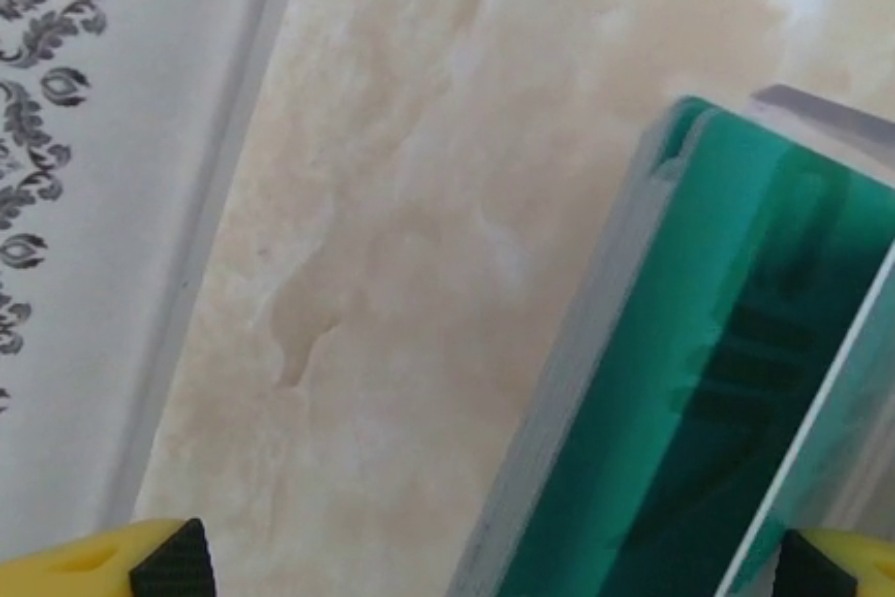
> How far left/right, up/down and in/out from the fingertips is the teal credit card at pixel (745, 242) in cm?
Right: 2.9 centimeters, up: 3.4 centimeters, forward: 1.6 centimeters.
